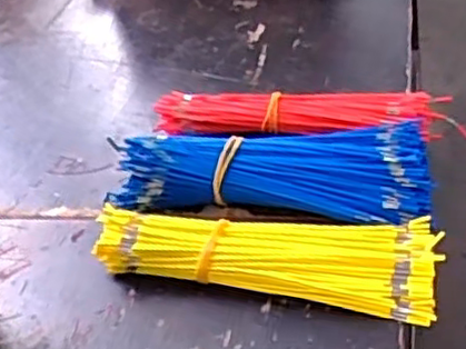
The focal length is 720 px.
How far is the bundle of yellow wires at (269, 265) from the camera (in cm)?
50.7
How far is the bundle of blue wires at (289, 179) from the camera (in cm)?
56.9
